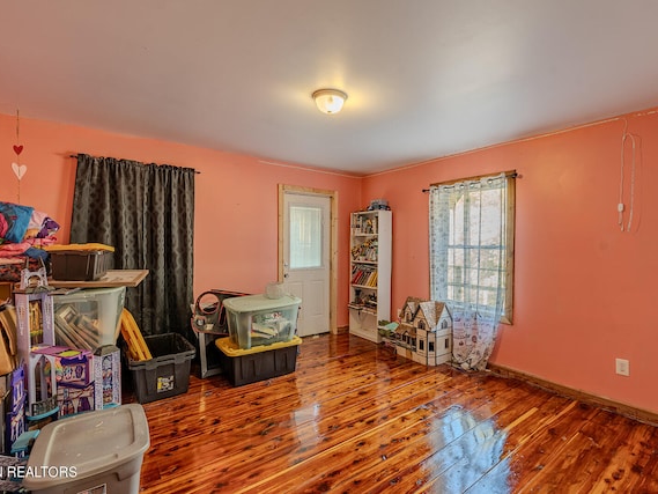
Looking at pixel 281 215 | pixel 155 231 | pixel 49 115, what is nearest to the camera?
pixel 49 115

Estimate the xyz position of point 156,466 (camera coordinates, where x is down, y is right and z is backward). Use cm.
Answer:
(133, -104, -207)

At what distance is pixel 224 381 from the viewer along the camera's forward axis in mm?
3336

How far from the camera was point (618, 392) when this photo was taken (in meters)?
2.63

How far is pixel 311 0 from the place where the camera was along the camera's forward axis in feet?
4.69

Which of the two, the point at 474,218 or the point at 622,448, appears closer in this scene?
the point at 622,448

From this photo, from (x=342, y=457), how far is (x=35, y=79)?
3.14 metres

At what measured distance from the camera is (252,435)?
239 cm

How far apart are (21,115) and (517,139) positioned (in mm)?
4484

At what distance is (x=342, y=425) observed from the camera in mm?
2490

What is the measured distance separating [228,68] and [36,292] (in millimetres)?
1530

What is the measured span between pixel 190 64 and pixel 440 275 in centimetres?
325

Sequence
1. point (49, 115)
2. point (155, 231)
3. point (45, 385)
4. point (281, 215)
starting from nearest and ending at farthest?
point (45, 385) < point (49, 115) < point (155, 231) < point (281, 215)

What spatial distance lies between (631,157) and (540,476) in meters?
2.44

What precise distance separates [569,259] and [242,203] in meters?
3.52

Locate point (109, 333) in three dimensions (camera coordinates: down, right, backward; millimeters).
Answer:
(585, -1476, -2318)

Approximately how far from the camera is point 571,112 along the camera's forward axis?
2563 millimetres

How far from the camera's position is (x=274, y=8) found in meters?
1.49

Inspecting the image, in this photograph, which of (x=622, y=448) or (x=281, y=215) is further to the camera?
(x=281, y=215)

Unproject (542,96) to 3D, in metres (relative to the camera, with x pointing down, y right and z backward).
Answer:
(-1.06, 1.52, -2.30)

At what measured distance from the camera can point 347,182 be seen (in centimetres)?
514

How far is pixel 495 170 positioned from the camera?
3.47 metres

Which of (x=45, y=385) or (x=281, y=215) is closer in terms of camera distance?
(x=45, y=385)
